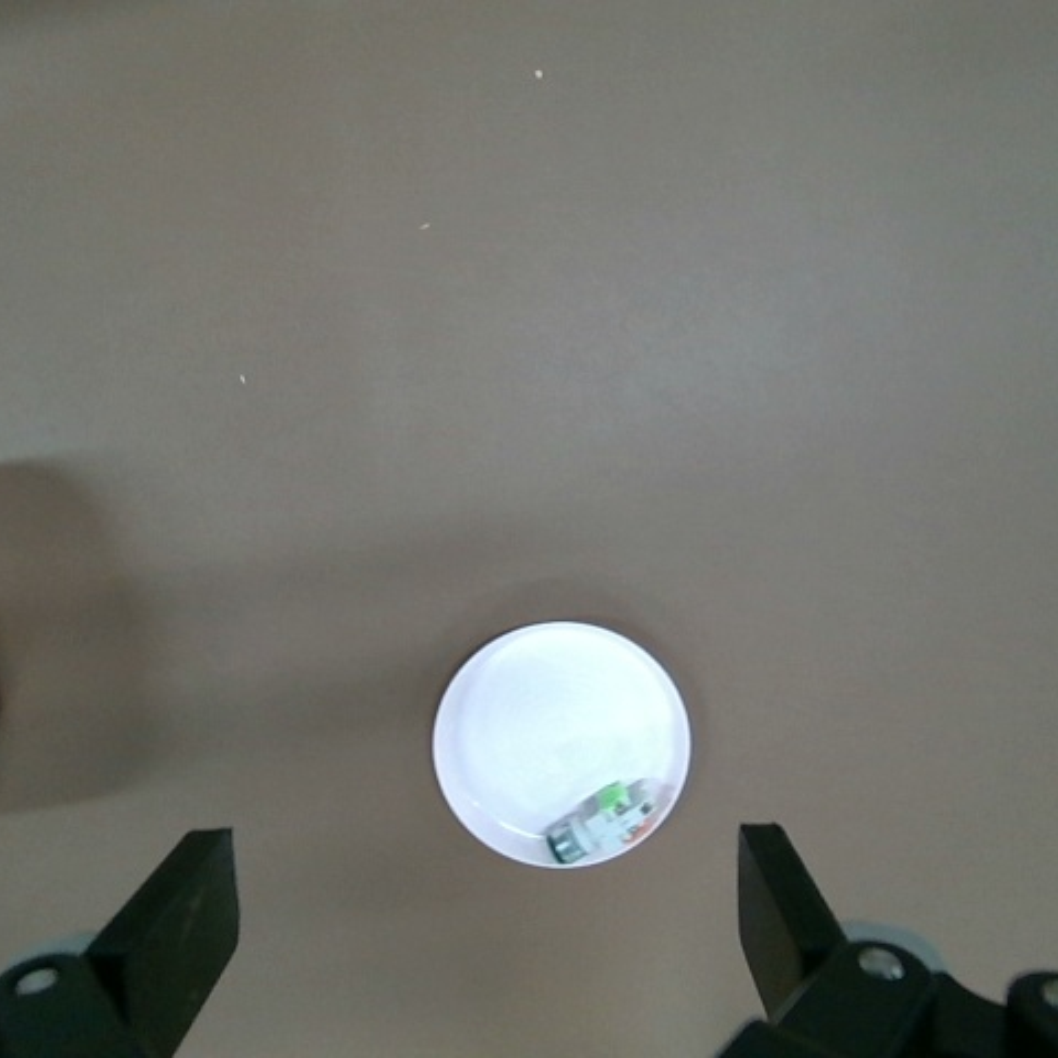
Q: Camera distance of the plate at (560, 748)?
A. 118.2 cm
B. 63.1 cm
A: B
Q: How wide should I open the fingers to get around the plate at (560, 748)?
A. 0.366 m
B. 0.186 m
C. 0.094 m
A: B
